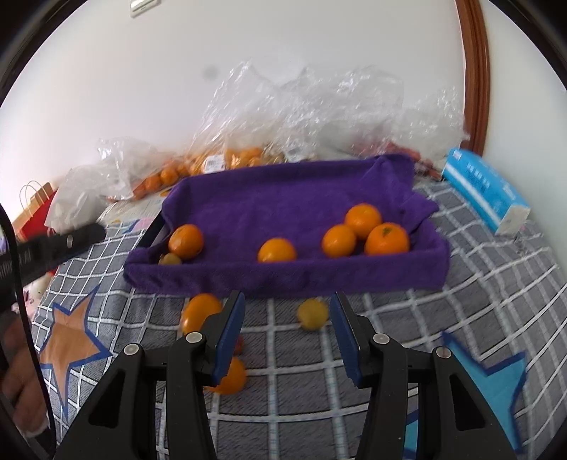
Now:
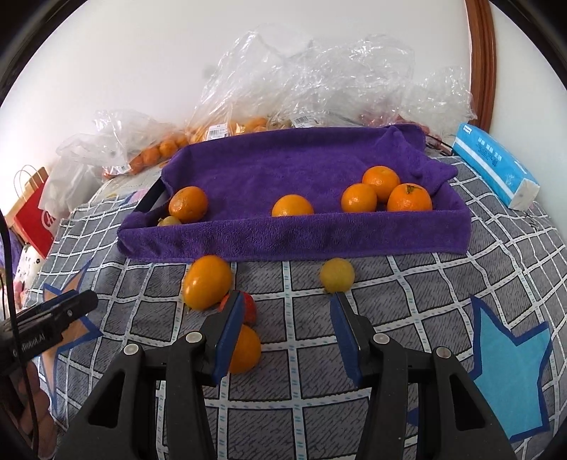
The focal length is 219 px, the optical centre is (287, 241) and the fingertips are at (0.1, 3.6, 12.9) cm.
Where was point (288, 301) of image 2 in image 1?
[270, 334]
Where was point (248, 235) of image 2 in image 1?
[237, 275]
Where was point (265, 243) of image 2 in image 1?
[252, 283]
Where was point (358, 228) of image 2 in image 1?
[334, 272]
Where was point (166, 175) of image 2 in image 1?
[166, 209]
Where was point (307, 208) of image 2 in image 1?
[290, 252]
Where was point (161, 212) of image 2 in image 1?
[162, 248]
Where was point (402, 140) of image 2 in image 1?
[389, 172]
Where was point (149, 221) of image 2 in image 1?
[151, 255]
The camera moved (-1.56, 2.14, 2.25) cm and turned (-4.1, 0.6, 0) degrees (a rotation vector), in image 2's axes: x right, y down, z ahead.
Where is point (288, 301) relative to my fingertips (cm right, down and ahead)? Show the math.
Match in image 1: (270, 334)
Lens distortion: too large to triangulate
Depth by eye ≈ 14.5 cm
Right of the camera = (x − centre x) × depth / focal length = (288 − 287) × 14.5 / 219 = 0.1 cm
Down from the camera = (y − centre y) × depth / focal length = (301 − 241) × 14.5 / 219 = 4.0 cm
From the fingertips = (right, down, depth) − fingertips = (0.1, 4.0, 14.5) − (0.1, 3.6, 12.9) = (0.0, 0.4, 1.6) cm
Is that point where the fingertips would close? maybe
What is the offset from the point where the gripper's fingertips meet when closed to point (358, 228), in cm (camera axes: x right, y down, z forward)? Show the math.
Match in image 1: (334, 272)
Lens distortion: small
Without the rotation = (334, 272) rotated by (4.1, -0.6, 0) degrees = (331, 256)
Parallax in y = 256 − 228 = 28 px
Pixels from centre = 256 − 241 = 15 px
Depth = (focal length × move down − pixels from centre × move ahead) / parallax = (219 × 2.14 − 15 × 2.25) / 28 = (468.66 − 33.75) / 28 = 434.91 / 28 = 15.5 cm
Right of the camera ≈ 5.2 cm
Down from the camera ≈ -0.9 cm
From the fingertips = (right, down, depth) − fingertips = (5.2, -0.9, 15.5) − (0.1, 3.6, 12.9) = (5.1, -4.5, 2.6) cm
Is that point where the fingertips would close? no
